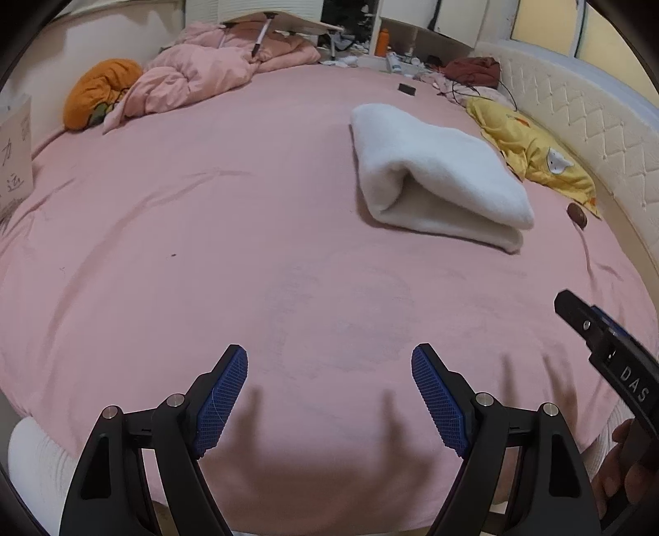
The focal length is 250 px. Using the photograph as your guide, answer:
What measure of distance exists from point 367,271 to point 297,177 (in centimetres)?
15.6

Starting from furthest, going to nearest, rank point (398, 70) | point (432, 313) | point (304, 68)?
1. point (398, 70)
2. point (304, 68)
3. point (432, 313)

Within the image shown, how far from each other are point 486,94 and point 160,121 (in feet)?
4.094

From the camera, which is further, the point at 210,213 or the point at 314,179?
the point at 314,179

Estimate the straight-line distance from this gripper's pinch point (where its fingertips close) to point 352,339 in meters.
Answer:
0.049

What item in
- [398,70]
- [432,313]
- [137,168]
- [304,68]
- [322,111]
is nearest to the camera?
[432,313]

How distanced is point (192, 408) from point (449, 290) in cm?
21.5

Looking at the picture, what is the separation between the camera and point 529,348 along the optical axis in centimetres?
18.3

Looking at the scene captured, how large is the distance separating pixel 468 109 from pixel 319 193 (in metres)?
0.927

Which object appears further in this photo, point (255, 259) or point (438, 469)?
point (255, 259)

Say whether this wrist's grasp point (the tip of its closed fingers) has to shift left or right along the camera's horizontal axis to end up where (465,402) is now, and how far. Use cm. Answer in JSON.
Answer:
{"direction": "right", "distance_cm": 4.9}

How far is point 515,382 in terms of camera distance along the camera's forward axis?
0.162 meters

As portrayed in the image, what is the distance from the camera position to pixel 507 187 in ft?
0.767

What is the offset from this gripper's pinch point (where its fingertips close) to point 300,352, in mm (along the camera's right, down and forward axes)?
(-18, 15, 35)

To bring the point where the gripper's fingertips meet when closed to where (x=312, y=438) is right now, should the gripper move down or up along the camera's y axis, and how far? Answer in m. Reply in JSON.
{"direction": "down", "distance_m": 0.062}

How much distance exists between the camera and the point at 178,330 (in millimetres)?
161

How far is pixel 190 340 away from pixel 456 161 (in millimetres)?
310

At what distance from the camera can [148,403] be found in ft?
0.410

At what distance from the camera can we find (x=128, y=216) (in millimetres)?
219

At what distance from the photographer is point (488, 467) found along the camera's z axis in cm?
4.3

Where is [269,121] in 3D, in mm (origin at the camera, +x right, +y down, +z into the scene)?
(-114, -305, 409)

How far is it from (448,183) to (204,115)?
1.716 feet

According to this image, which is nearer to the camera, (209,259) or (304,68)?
(209,259)

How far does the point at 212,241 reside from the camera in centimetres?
21.4

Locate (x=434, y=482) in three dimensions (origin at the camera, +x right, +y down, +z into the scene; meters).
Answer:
(0.071, 0.136, 0.117)

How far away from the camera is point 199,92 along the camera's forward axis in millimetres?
467

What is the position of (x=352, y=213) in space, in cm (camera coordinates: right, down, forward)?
(2.5, -6.8, 25.6)
